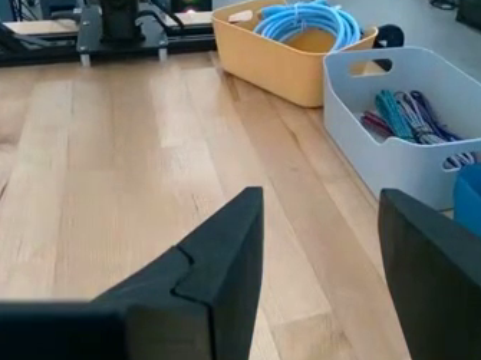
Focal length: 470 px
Query: Give me the side offset to the white bin at (394,164), measured from the fingertips.
Result: right: 80 mm
Query: Quick check: fingertips to the white bin at (394,164), along the approach axis, how far?
Result: 249 mm
